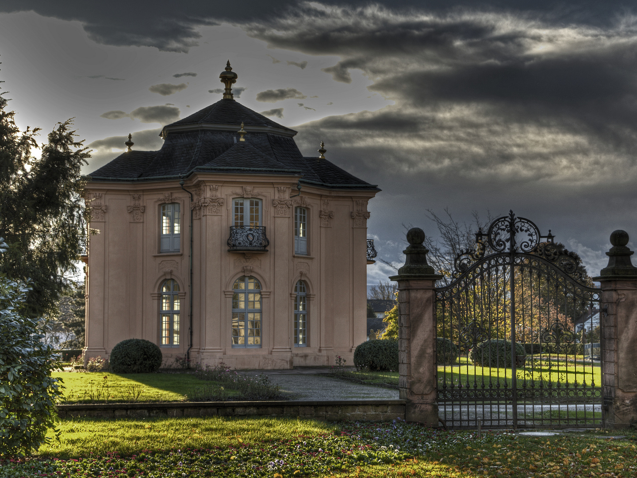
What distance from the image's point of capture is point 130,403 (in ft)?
39.2

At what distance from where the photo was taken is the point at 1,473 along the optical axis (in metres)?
7.44

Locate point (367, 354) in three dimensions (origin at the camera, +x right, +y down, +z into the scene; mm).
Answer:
(1699, 4022, 24126)

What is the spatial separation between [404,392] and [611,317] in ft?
12.2

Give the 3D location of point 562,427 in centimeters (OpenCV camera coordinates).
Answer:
(418, 322, 1186)

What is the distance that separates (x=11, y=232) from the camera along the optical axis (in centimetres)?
2335

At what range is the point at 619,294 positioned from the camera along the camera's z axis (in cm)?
1162

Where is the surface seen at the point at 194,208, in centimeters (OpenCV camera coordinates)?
(-487, -119, 2732)

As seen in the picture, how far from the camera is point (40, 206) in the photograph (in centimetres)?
2415

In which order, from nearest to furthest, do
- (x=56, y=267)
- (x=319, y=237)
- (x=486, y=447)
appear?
(x=486, y=447) < (x=56, y=267) < (x=319, y=237)

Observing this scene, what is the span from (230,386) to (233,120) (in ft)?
52.1

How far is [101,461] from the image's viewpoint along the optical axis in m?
8.98

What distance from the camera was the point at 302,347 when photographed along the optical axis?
92.5 ft

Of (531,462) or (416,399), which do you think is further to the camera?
(416,399)

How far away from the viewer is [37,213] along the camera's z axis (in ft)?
78.6

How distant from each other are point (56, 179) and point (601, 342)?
19.3 m

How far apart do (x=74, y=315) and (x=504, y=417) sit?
126 feet

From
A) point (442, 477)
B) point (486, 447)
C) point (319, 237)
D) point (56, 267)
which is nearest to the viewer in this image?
point (442, 477)

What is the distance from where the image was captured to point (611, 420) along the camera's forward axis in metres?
11.6

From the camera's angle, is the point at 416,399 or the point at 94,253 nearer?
the point at 416,399

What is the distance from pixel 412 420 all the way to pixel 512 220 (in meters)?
3.78

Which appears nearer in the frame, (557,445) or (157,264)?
(557,445)

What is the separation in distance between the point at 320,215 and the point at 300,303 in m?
3.91
